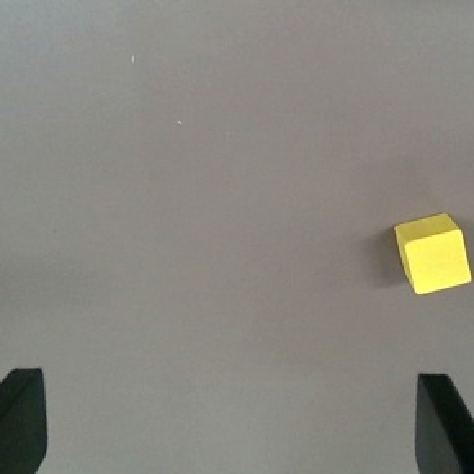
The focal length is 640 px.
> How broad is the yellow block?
54 mm
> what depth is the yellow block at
532 mm
